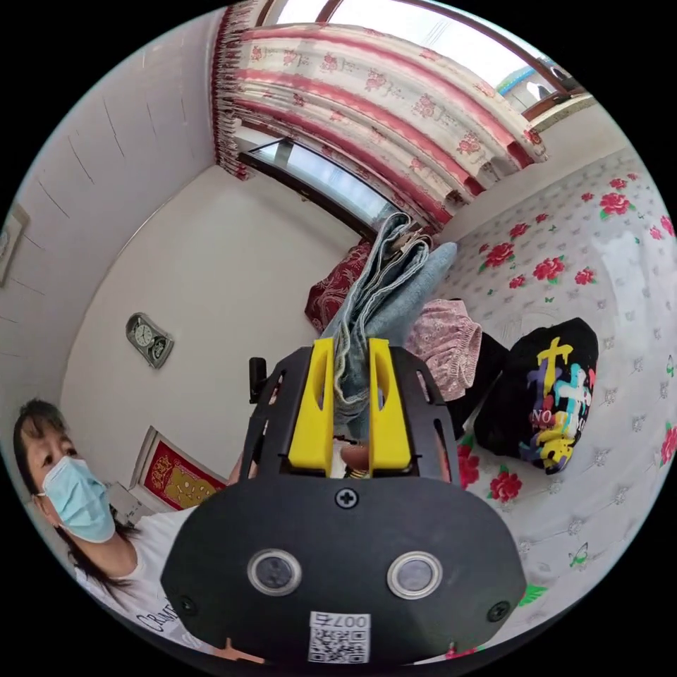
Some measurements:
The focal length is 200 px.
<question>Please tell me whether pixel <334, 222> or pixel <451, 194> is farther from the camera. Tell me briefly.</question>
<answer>pixel <334, 222></answer>
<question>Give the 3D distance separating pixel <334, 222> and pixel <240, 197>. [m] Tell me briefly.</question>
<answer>Close to 1.13 m.</answer>
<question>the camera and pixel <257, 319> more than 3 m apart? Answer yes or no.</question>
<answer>no</answer>
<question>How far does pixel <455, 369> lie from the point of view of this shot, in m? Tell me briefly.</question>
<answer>I'd estimate 0.42 m.</answer>
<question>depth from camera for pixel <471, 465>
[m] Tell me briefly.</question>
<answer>0.45 m, roughly.</answer>
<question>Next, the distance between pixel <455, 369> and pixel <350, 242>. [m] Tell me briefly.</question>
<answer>I'd say 2.09 m.</answer>
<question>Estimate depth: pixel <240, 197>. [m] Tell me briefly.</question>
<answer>It's roughly 1.69 m from the lens.</answer>
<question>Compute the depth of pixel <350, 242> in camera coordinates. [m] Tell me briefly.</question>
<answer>2.09 m, roughly.</answer>
